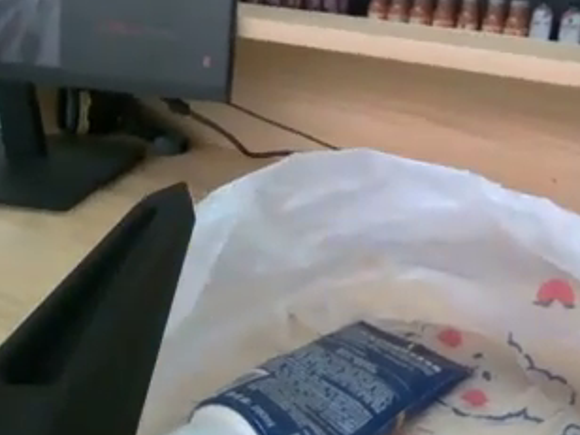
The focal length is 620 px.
Where in the image can you see a printed packet? If something is missing from the image, reply 'N/A'. (541, 396)
The spot at pixel (117, 302) or the spot at pixel (264, 285), farther from camera? the spot at pixel (264, 285)
